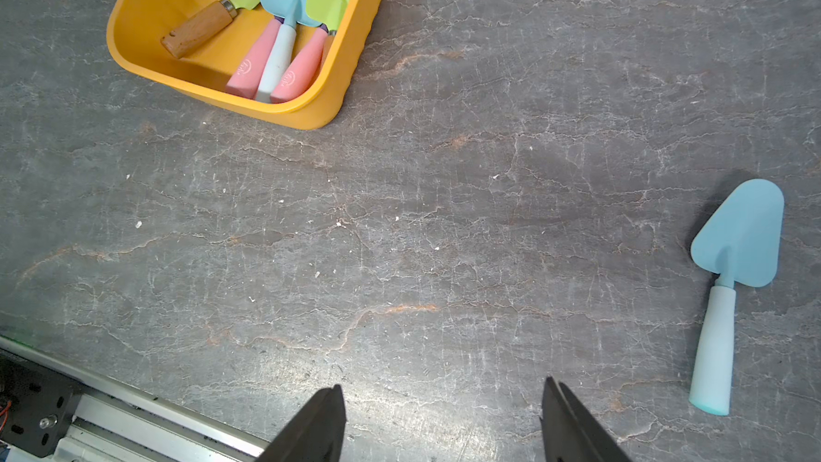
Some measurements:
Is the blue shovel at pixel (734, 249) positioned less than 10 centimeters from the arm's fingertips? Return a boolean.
False
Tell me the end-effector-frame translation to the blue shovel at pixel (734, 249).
27.7 centimeters to the right; 5.2 centimeters down; 19.5 centimeters forward
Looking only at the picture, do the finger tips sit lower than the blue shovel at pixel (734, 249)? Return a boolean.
True
